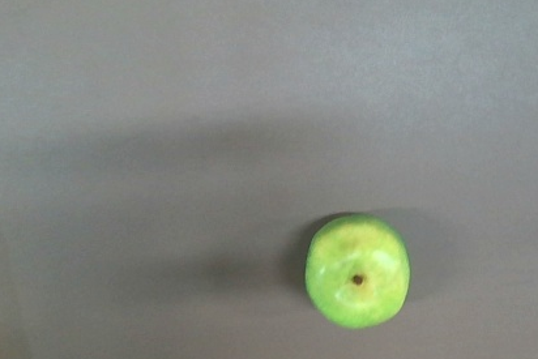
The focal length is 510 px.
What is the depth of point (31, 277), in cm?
40.8
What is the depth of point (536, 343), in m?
0.430
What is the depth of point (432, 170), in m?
0.387
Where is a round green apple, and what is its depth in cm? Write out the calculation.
Position in the image: (355, 263)
Edges: (357, 214), (357, 327)
Apparent span = 327 − 214 = 113 px
Real span ≈ 7.9 cm
Depth = focal length × real span / apparent span = 510 × 7.9 / 113 = 35.7 cm
